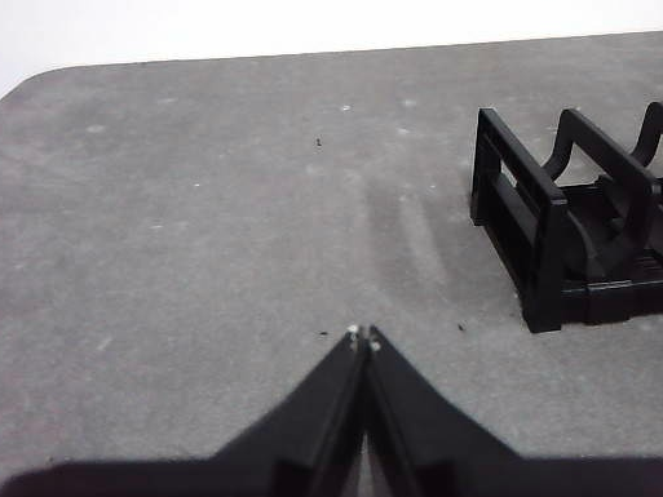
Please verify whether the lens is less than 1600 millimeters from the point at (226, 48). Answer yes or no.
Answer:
Yes
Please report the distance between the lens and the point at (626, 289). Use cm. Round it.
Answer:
29 centimeters
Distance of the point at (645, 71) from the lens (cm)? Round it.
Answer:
61 centimeters
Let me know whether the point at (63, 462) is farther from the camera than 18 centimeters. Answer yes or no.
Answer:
Yes
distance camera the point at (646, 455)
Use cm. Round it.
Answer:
24 centimeters
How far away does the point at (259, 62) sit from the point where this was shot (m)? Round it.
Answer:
0.71 meters
